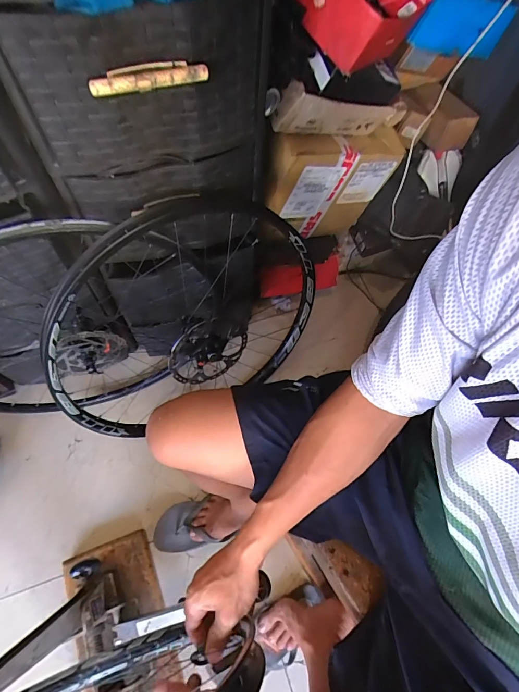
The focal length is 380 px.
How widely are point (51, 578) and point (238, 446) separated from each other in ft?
2.328

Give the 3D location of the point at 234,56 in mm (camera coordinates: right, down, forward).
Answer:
(-34, -393, 515)

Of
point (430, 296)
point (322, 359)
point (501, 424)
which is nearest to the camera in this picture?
point (501, 424)

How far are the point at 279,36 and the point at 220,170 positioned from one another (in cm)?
19.5

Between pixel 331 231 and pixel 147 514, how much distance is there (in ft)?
2.816

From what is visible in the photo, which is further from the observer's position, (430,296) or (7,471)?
(7,471)

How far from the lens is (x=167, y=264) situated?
73.1 cm

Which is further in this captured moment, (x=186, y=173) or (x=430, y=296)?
(x=186, y=173)

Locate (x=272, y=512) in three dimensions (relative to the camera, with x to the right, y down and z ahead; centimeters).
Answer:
(1.5, 19.0, 43.4)

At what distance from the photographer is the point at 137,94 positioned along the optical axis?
0.470 m

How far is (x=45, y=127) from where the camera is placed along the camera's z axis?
0.492 meters

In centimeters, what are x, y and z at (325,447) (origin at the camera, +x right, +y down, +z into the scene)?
(7.3, 11.2, 41.9)

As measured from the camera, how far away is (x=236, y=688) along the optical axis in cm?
30.9

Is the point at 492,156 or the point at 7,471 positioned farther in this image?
the point at 7,471

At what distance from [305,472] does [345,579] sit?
227 mm

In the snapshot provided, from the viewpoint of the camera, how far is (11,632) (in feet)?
2.690

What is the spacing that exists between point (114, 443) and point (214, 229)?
0.607 m

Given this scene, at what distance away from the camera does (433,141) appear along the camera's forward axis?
2.921 ft

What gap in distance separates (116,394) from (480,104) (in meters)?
1.118

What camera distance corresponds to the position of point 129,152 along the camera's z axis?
542 millimetres

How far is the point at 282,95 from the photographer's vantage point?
2.116 feet

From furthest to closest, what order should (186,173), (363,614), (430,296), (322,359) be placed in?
(322,359) → (186,173) → (363,614) → (430,296)

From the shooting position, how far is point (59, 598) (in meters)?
0.876
